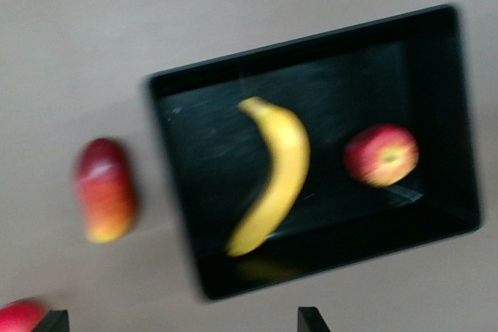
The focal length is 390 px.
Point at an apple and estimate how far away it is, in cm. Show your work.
Location: (381, 153)
Edges: (367, 130), (397, 182)
Size in pixels = √((397 − 367)² + (182 − 130)²) = 60 px
Actual size ≈ 6.8 cm
Distance from the camera = focal length × actual size / size in pixels = 390 × 6.8 / 60 = 44.2 cm
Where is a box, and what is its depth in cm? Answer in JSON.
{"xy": [198, 157], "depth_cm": 47.7}
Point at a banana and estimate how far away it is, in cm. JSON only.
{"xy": [272, 177], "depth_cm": 45.9}
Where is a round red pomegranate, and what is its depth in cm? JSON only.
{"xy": [6, 329], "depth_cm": 44.3}
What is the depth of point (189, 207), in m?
0.488
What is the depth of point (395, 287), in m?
0.535
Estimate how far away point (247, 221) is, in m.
0.468
